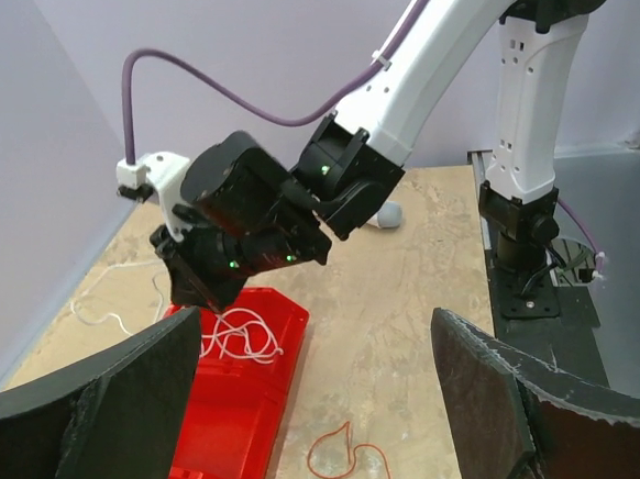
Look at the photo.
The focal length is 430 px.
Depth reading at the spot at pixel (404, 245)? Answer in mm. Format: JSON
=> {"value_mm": 687}
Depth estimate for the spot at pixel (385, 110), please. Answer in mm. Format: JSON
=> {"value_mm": 330}
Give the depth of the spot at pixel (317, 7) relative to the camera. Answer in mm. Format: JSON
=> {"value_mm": 698}
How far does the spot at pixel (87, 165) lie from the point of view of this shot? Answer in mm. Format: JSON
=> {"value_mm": 869}
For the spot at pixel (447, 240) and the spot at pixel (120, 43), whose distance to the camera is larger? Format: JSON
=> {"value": "spot at pixel (120, 43)"}
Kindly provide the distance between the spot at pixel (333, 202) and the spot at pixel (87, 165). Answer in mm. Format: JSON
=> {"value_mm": 720}
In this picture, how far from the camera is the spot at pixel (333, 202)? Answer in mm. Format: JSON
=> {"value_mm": 339}
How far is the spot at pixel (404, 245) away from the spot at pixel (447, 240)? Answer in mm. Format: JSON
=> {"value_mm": 68}
